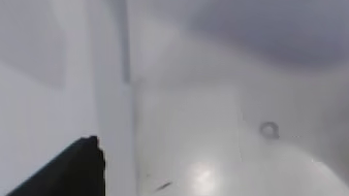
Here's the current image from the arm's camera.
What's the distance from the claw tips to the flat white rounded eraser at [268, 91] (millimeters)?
19 mm.
